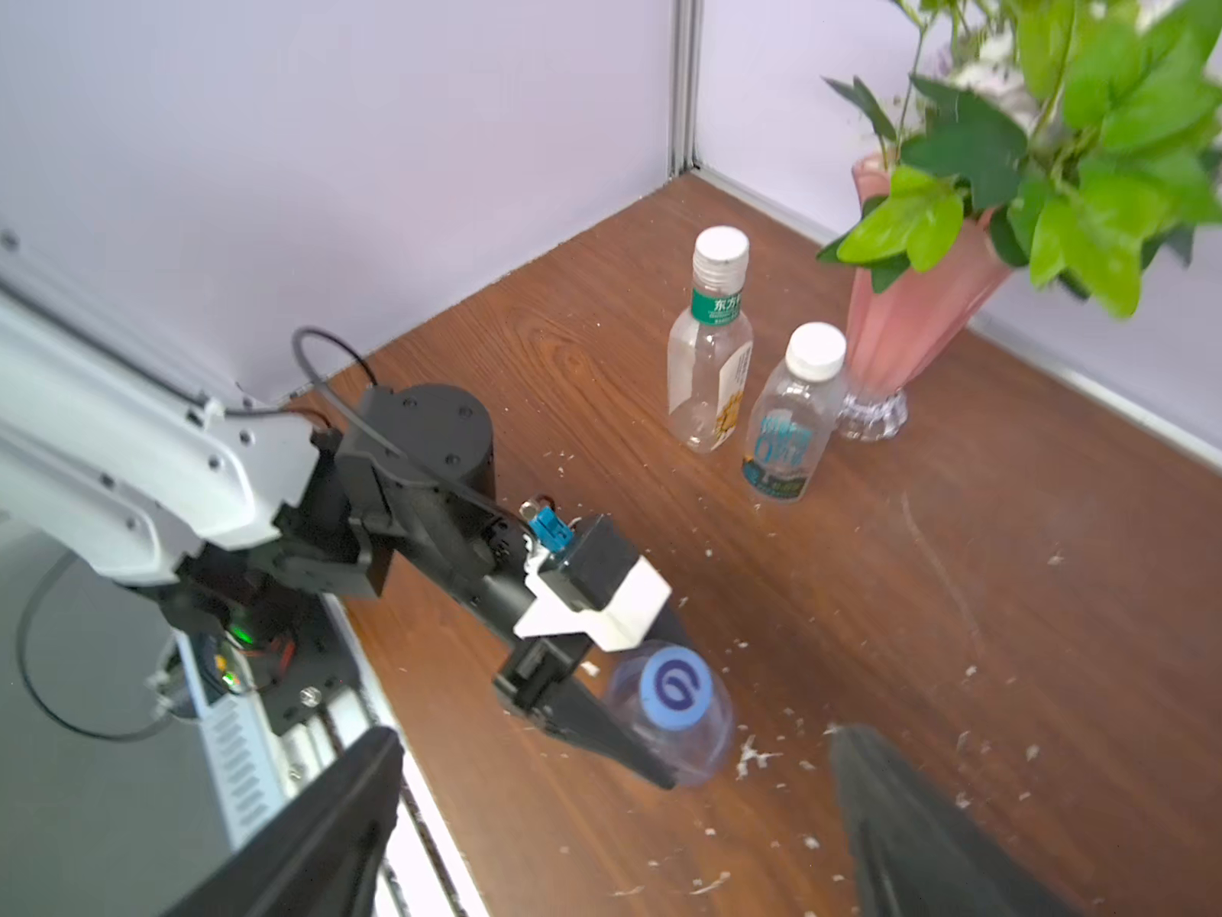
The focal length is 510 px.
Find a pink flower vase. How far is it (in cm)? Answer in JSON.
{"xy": [903, 322], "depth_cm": 40.1}
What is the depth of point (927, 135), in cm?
27.8
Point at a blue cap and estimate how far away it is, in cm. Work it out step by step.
Position in the image: (674, 676)
Edge pixels: (640, 688), (714, 688)
Size in the image = 714 − 640 = 74 px
Physical size ≈ 3.4 cm
Distance = focal length × physical size / size in the image = 510 × 3.4 / 74 = 23.4 cm
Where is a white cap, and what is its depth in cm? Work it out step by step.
Position in the image: (817, 341)
Edge pixels: (808, 380), (823, 322)
Size in the image = √((823 − 808)² + (380 − 322)²) = 60 px
Physical size ≈ 4.3 cm
Distance = focal length × physical size / size in the image = 510 × 4.3 / 60 = 36.5 cm
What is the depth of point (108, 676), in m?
0.442
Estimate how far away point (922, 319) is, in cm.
39.0
